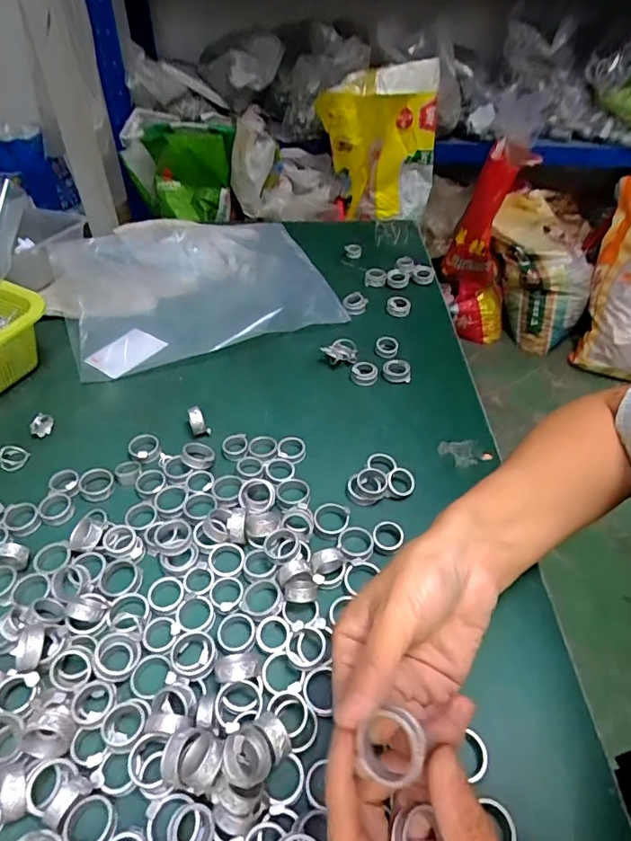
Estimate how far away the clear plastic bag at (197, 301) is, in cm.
60.2
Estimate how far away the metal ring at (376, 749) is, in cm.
20.9
